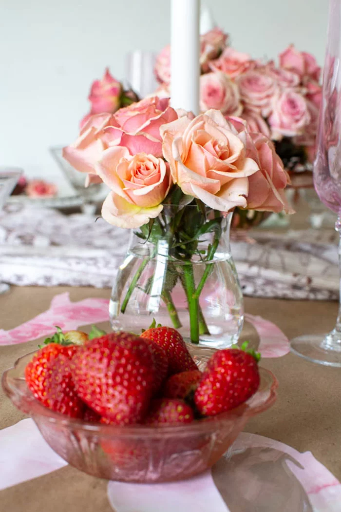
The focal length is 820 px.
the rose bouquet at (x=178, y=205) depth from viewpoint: 586 mm
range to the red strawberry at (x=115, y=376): 434 mm
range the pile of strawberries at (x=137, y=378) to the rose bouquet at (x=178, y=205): 183 mm
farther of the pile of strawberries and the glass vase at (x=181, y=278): The glass vase
